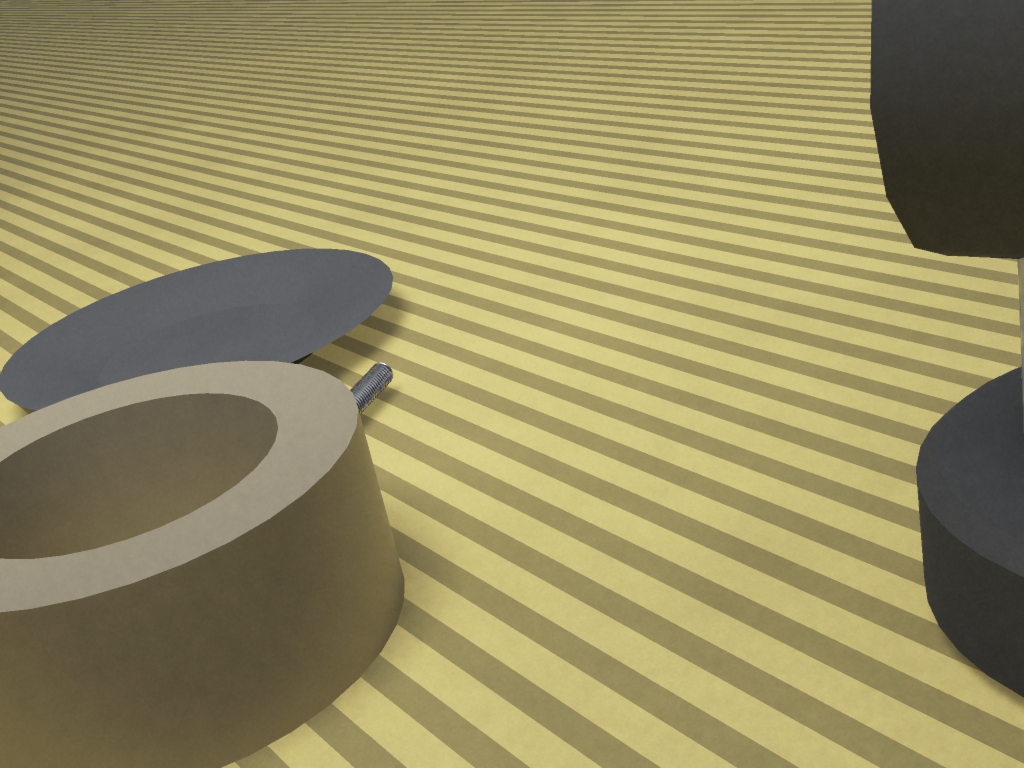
The camera's distance to the plate @ (201, 321) comes out to 52 cm.
Going straight from the plate @ (201, 321) to the surface at (134, 601) covers 29 cm.
The distance from the camera to the surface at (183, 387) is 34 cm.
The image puts the surface at (879, 52) at a depth of 21 cm.
The image puts the surface at (26, 605) at a depth of 25 cm.
The image puts the surface at (615, 577) at a depth of 31 cm.
The camera's distance to the surface at (134, 601) comes out to 25 cm.
The surface at (230, 373) lies at roughly 34 cm from the camera.
